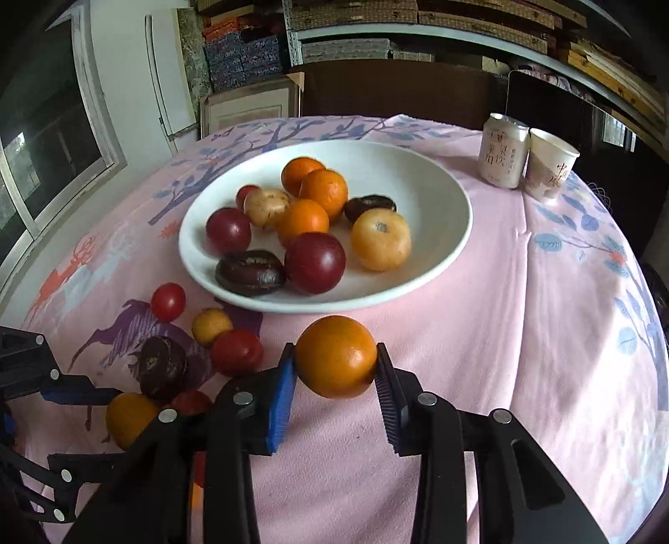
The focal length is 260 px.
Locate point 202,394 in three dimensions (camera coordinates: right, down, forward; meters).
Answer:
(-0.073, 0.060, 0.118)

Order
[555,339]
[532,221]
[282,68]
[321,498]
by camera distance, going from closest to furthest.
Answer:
[321,498] < [555,339] < [532,221] < [282,68]

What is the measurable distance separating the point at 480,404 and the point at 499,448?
2.96 inches

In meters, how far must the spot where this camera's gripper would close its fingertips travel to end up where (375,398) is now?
0.033

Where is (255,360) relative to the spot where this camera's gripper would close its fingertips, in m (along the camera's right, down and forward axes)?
(-0.046, 0.006, 0.006)

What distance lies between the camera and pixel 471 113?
0.736m

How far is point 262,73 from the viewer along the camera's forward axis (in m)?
0.961

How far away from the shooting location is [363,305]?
130mm

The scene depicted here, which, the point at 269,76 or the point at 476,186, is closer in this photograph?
the point at 476,186

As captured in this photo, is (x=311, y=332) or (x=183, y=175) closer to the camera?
(x=311, y=332)

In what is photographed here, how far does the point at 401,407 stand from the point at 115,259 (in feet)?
1.162

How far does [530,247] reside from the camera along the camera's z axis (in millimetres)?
190

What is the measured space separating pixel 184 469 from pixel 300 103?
1.236m

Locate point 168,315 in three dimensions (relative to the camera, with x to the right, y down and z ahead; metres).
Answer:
(-0.125, 0.023, 0.163)

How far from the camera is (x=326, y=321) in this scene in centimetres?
11.6

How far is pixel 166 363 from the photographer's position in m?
0.128

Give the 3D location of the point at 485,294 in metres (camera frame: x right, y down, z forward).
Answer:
(0.109, 0.007, 0.166)

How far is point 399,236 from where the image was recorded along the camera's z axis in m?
0.155

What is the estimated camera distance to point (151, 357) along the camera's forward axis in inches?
4.99

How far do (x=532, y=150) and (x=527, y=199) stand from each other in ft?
0.213

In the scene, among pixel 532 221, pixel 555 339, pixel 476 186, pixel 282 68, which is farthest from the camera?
pixel 282 68

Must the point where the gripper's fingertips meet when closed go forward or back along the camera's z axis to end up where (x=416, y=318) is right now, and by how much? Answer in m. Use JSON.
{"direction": "forward", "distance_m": 0.032}

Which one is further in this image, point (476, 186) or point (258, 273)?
point (476, 186)

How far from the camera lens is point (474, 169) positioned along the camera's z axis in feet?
0.962

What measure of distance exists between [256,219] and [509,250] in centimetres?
22.1

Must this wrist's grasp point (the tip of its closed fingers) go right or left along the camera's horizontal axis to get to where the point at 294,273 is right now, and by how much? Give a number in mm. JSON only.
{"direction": "left", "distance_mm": 26}

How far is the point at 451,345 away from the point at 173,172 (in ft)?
1.711
